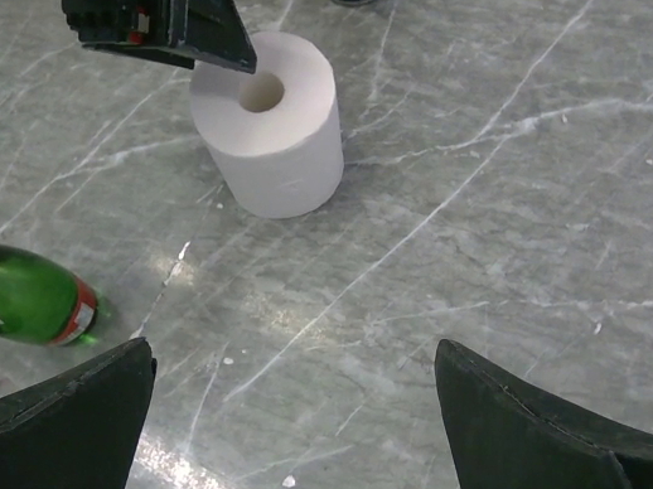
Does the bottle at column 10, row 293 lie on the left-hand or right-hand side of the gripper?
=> Left!
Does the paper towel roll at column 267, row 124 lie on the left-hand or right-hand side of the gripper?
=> Left!
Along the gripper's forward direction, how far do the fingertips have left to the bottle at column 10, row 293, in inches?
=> I'd say 5.3 inches.
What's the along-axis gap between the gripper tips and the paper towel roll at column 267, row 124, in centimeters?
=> That'd be 23.2 centimeters.
